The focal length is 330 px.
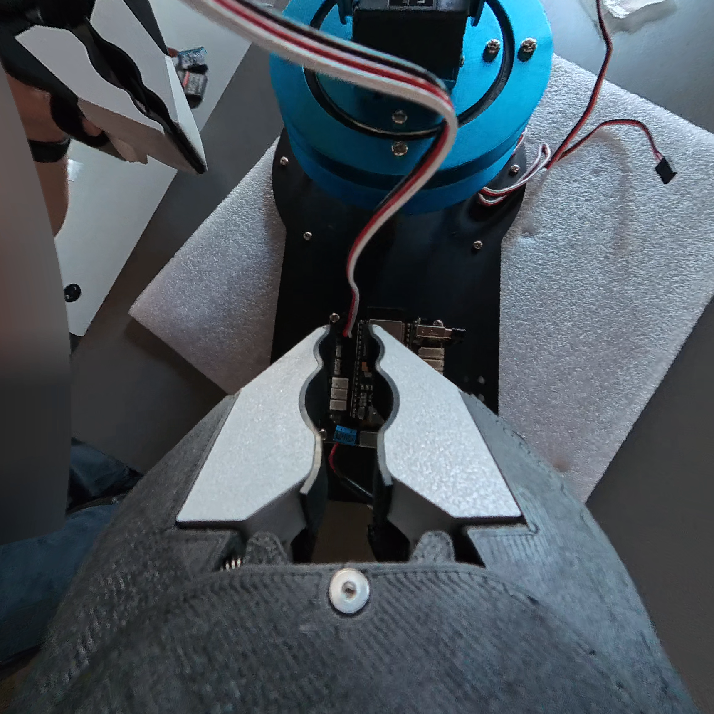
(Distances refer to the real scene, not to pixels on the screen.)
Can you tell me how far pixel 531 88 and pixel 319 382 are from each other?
5.87 inches

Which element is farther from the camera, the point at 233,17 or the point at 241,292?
the point at 241,292

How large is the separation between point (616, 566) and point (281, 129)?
28.1 cm

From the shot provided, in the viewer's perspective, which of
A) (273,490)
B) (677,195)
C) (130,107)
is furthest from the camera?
(677,195)

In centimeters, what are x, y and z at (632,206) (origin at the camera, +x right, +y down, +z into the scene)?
(16.9, -9.3, 20.9)

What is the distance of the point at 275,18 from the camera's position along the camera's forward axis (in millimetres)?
62

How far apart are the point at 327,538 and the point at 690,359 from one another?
0.23m

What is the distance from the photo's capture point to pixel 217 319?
20.8cm

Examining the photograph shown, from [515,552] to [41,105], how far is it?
34.0 cm

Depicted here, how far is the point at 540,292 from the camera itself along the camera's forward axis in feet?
0.66

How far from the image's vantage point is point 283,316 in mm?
201

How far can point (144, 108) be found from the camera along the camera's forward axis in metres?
0.21

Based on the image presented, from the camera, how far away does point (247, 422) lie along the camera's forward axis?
0.09m

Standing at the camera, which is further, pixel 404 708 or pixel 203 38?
pixel 203 38

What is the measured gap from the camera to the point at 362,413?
0.518ft

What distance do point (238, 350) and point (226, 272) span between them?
5.2cm

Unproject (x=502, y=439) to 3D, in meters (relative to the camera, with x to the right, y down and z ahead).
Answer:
(0.035, 0.020, 0.081)

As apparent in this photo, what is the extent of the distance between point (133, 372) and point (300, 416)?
0.576 ft

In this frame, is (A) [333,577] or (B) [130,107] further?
(B) [130,107]

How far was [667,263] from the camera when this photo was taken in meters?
0.20

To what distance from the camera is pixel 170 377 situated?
0.21 meters

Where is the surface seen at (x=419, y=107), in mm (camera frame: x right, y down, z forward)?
(25, -104, 140)

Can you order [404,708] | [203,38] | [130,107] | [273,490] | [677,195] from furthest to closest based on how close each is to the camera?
[203,38], [677,195], [130,107], [273,490], [404,708]
